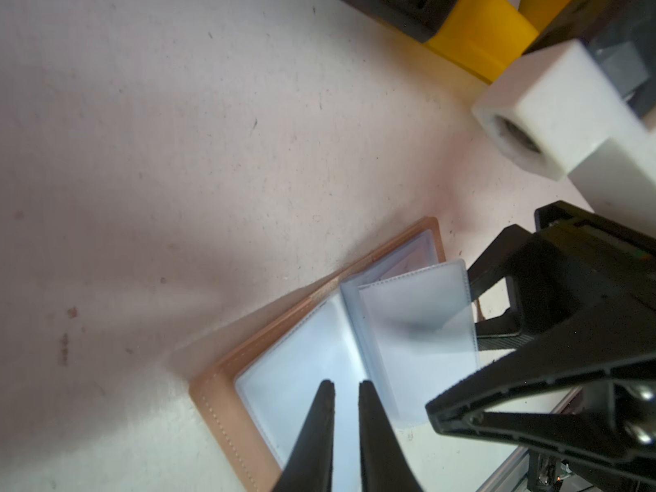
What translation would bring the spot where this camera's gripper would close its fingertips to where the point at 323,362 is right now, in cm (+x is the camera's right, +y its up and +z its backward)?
(-0.8, -0.8, -5.1)

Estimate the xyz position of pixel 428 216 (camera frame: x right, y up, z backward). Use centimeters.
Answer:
(6.5, 1.8, -17.4)

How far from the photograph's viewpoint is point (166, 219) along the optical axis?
0.102 metres

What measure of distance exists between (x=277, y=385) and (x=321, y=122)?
0.118 m

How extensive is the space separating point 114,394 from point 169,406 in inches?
0.75

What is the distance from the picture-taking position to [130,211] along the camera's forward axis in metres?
0.096

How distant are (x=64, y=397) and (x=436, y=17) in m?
0.191

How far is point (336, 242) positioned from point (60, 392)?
11.1 centimetres

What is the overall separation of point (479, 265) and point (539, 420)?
6.8 centimetres

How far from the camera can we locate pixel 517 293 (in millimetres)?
141

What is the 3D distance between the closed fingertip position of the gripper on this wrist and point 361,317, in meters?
0.053

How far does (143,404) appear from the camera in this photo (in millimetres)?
107

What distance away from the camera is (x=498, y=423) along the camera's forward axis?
0.114m

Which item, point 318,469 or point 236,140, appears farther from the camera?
point 236,140

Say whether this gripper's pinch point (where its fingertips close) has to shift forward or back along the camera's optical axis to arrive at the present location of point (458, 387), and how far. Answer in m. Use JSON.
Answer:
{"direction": "forward", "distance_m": 0.021}

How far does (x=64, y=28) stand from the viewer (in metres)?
0.083

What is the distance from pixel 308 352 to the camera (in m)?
0.141

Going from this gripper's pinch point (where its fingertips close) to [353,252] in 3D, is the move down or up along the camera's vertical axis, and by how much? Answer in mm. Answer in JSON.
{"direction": "up", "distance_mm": 46}

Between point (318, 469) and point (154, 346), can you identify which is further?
point (154, 346)

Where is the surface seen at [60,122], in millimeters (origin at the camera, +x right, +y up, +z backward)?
(-78, 34, -85)

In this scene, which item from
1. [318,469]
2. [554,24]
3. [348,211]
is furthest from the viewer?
[348,211]

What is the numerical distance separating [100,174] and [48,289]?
36 mm

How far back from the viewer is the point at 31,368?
0.090m

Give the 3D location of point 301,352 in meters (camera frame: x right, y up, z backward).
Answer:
(-0.013, -0.049, -0.139)

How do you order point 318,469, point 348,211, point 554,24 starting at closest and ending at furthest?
point 318,469
point 554,24
point 348,211

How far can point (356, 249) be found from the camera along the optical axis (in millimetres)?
147

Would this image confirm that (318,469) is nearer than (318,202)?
Yes
